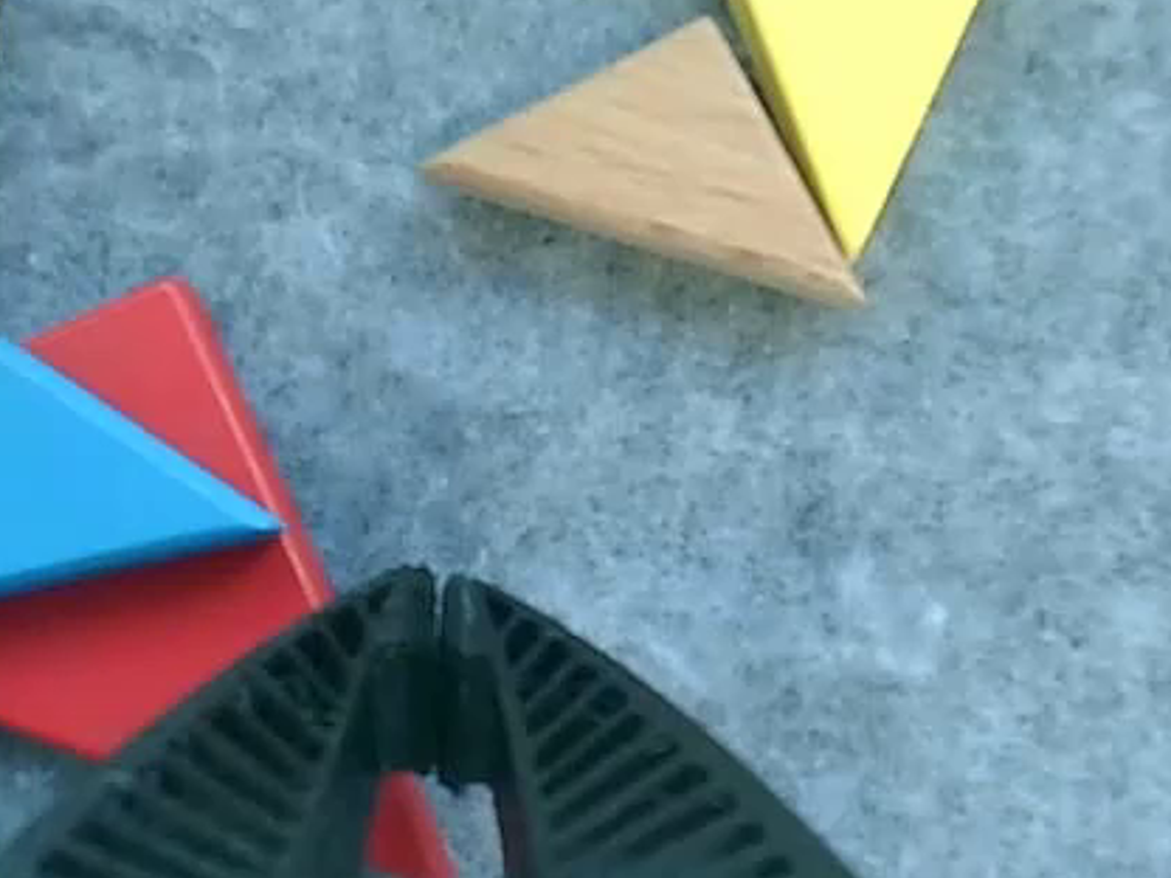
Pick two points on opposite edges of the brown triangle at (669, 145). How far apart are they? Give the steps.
Actual span ~ 2.5 cm
Edges: (639, 247), (708, 20)
Span in the image = sqrt((708 - 639)**2 + (247 - 20)**2) = 237 px
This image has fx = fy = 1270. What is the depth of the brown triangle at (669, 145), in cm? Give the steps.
Distance = focal length * actual span / span in the image = 1270 * 2.5 / 237 = 13.4 cm
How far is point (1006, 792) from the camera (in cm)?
12.8
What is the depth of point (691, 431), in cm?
13.5
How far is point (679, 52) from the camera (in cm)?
13.1
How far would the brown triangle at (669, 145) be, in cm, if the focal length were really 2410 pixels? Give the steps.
Distance = focal length * actual span / span in the image = 2410 * 2.5 / 237 = 25.4 cm
